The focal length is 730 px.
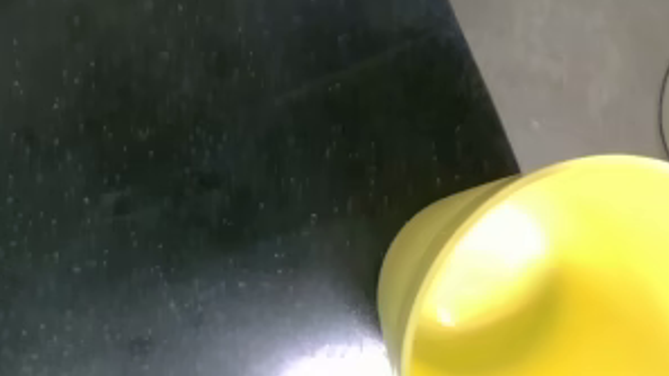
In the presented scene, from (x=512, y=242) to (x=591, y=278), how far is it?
1.01 inches

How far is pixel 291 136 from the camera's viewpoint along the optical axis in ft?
0.662

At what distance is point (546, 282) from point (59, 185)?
135 mm

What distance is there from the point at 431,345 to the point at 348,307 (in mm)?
26

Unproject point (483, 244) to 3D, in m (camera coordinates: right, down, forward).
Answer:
(0.042, 0.016, 0.205)

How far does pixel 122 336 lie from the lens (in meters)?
0.196

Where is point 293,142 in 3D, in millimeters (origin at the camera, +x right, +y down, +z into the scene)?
(-11, -12, 202)

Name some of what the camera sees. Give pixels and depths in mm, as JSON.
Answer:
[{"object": "yellow cup", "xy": [598, 359], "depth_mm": 176}]

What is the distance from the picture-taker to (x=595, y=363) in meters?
0.176

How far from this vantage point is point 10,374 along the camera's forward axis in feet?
0.632

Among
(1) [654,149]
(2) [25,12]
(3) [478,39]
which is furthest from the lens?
(1) [654,149]

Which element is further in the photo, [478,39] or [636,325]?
[478,39]

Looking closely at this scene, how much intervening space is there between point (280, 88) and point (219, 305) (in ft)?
0.200

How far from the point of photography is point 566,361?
0.186m

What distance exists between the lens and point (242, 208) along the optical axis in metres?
0.200

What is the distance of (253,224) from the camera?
0.201m

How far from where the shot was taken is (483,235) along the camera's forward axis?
20.4cm

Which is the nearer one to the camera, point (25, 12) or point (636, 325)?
point (636, 325)
